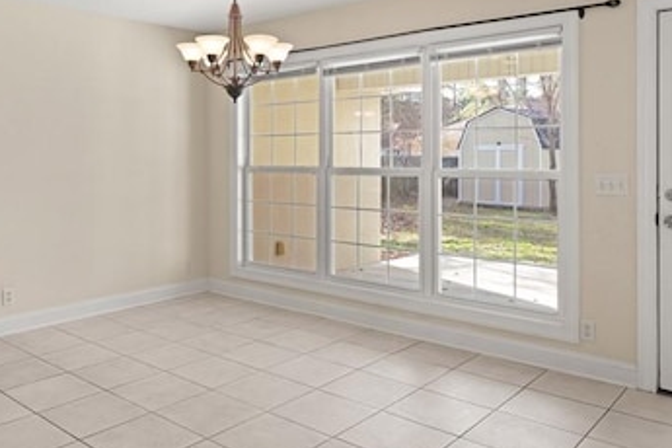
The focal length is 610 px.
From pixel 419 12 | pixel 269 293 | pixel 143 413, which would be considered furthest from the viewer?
pixel 269 293

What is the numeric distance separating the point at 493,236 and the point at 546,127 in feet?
2.55

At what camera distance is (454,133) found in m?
4.35

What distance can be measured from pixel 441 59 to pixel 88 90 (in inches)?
106

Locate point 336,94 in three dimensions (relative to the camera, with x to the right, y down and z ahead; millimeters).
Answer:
(-13, -1055, 4941)

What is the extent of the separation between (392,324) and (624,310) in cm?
151

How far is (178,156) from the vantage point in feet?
17.8

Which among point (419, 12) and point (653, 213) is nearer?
point (653, 213)

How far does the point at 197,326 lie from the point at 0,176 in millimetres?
1807

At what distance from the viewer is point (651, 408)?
347 centimetres

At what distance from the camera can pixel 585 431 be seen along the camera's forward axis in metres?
3.14

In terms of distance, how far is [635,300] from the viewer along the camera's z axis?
372cm

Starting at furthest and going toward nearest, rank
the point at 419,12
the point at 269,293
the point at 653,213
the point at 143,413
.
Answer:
the point at 269,293 > the point at 419,12 > the point at 653,213 > the point at 143,413

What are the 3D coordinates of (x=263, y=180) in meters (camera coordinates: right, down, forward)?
(-0.67, -0.40, 5.52)

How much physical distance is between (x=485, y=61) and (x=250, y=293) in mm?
2765

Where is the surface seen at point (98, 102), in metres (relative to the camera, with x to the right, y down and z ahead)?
(-1.92, -0.98, 4.68)

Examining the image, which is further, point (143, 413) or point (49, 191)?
point (49, 191)

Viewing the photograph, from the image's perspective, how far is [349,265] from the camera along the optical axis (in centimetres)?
499

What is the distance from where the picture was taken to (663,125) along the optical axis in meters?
3.55

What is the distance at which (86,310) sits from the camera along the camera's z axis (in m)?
4.74

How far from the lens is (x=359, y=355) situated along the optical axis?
4096 mm

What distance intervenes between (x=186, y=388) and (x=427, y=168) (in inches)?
88.2
